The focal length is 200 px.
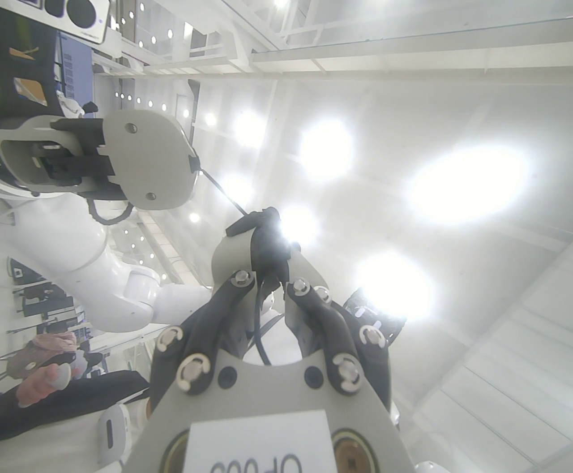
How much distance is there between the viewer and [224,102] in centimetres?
539.7

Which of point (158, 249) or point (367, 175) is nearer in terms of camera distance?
point (367, 175)

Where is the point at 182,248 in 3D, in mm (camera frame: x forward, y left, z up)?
(6050, 2813, -418)

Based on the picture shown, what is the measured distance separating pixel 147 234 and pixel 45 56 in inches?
285.75

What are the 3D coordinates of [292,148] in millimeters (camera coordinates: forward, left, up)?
(4606, -381, 1996)

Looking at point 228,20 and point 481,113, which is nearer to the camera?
point 481,113

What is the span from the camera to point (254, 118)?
502.1 centimetres

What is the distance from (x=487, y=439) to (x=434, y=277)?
118.13 inches

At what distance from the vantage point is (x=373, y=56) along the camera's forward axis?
3355mm

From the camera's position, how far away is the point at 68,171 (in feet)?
0.361

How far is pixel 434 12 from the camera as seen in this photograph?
277.2cm

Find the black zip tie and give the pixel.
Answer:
(221, 189)

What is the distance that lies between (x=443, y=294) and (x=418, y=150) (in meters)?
2.662

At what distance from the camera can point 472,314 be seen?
3605 millimetres

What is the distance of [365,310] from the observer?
0.558m

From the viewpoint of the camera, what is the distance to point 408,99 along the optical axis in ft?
11.126

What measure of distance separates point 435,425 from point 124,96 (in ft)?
37.179

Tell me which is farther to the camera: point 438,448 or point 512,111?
point 438,448
